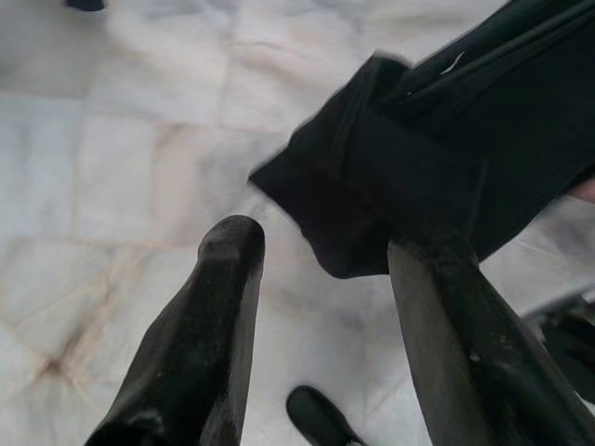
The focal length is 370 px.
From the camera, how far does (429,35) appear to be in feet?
2.757

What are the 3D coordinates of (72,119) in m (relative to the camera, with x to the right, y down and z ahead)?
(-0.465, -0.222, 0.781)

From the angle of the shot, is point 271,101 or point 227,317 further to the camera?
point 271,101

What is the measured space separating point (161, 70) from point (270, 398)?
0.692 metres

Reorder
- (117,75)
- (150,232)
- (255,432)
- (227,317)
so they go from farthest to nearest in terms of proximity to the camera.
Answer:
(117,75) → (150,232) → (255,432) → (227,317)

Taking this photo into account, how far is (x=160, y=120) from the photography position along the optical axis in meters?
0.778

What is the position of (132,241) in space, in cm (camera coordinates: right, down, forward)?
(-30.4, 3.0, 70.0)

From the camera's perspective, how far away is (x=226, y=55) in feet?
2.663

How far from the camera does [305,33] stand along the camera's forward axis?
830 mm

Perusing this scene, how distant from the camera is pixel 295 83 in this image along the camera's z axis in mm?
804

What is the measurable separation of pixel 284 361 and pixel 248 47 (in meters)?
0.652

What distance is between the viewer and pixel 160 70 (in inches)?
31.56

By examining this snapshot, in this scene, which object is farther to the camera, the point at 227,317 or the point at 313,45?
the point at 313,45

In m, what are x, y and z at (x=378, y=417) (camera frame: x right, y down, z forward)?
(0.141, 0.325, 0.631)

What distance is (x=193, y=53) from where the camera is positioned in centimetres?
81.1

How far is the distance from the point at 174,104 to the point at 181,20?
20.4 cm

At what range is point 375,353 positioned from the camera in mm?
655

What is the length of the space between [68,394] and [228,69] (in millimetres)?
690

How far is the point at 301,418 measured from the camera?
607 mm

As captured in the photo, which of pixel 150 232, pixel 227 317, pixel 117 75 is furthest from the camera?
pixel 117 75

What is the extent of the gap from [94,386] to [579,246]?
95.6cm

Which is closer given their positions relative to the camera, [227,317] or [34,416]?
[227,317]

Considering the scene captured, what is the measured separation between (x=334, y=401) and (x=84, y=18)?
94.4 centimetres
